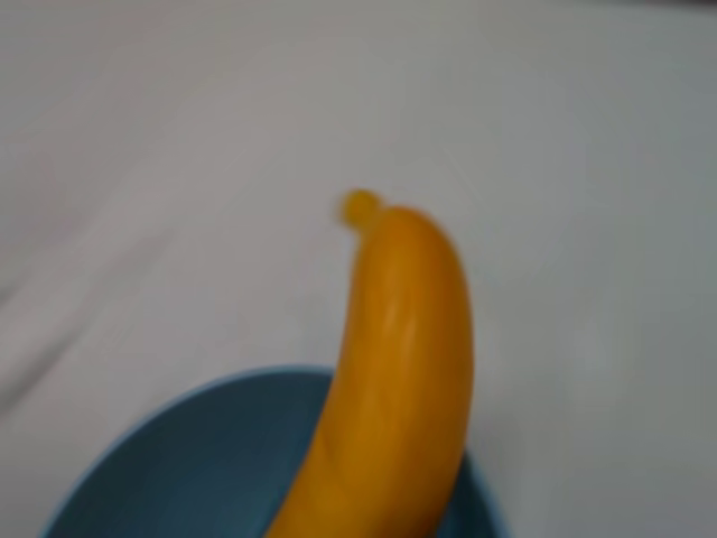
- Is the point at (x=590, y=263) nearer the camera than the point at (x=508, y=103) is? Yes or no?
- yes
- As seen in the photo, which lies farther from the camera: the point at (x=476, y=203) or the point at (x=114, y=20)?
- the point at (x=114, y=20)
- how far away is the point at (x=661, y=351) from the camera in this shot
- 297 millimeters
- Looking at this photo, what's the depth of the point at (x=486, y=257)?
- 344 millimeters
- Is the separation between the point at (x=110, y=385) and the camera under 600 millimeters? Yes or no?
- yes
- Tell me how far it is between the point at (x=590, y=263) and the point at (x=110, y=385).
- 242 millimeters
